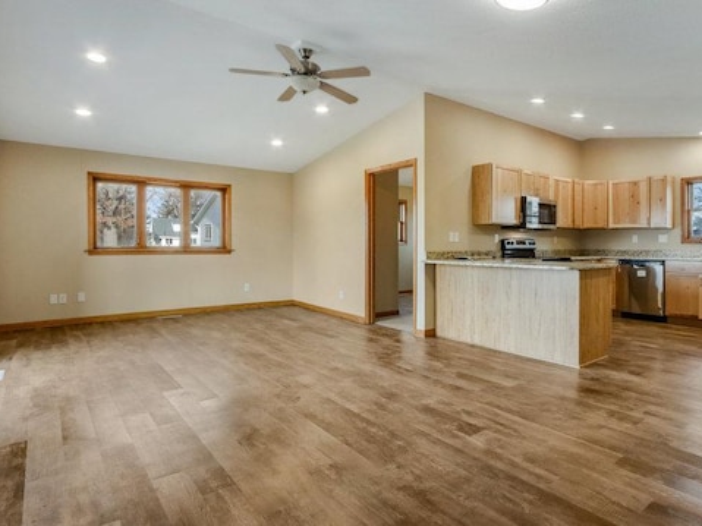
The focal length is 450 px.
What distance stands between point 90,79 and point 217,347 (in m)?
2.89

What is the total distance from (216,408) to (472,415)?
1.66m

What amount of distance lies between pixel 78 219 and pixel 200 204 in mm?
1655

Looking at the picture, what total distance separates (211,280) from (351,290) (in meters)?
2.41

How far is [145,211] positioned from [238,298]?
1.91m

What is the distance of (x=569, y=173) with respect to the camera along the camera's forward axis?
6752mm

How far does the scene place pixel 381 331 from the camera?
554 cm

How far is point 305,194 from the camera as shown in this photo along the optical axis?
7697 millimetres

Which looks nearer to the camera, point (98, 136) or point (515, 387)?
point (515, 387)

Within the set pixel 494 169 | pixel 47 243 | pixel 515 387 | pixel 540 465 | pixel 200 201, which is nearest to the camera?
pixel 540 465

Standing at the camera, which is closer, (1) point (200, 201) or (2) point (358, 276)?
(2) point (358, 276)

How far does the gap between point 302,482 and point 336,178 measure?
531 cm

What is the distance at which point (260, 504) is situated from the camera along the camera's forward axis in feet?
6.15

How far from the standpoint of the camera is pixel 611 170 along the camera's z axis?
21.6ft

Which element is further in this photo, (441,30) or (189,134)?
(189,134)

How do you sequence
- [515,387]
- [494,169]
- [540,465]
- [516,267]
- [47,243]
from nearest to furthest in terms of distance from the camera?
[540,465] → [515,387] → [516,267] → [494,169] → [47,243]

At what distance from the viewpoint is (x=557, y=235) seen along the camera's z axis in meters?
6.82

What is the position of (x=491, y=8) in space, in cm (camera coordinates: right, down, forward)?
(95, -171, 293)

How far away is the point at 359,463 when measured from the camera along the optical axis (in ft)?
7.16

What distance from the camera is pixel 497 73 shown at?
4.17 meters

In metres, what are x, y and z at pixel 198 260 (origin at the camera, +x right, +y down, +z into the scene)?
(-2.36, -0.04, 7.29)

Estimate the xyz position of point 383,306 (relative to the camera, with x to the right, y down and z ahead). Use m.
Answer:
(0.51, 0.67, 6.78)

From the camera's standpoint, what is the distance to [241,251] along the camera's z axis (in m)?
7.63
